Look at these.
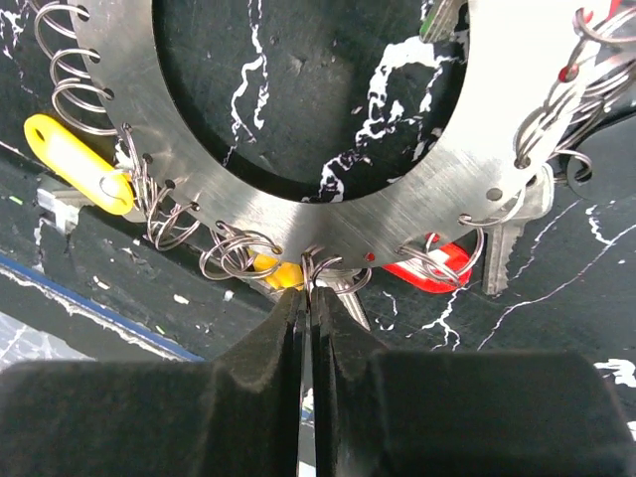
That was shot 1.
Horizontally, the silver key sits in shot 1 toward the right.
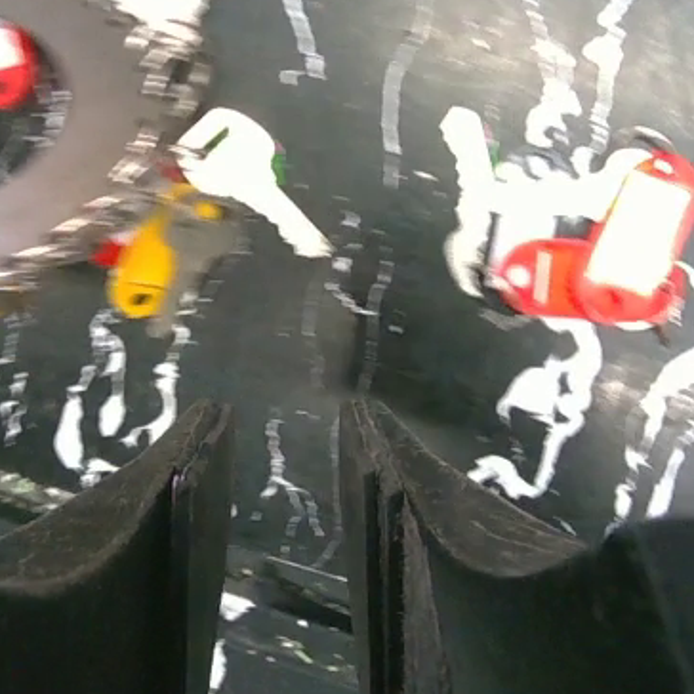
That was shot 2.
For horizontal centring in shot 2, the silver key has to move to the right.
